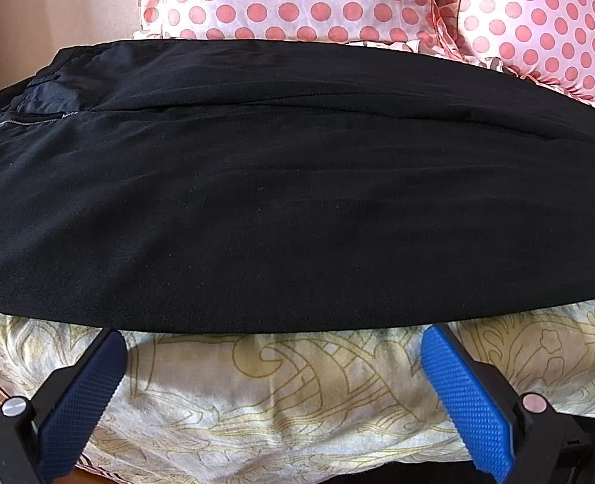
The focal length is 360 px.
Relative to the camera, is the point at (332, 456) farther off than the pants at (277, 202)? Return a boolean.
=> False
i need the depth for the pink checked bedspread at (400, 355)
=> This photo doesn't show any pink checked bedspread.
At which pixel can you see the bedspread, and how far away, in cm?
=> (277, 410), 10.6 cm
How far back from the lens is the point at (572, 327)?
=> 11.6 cm
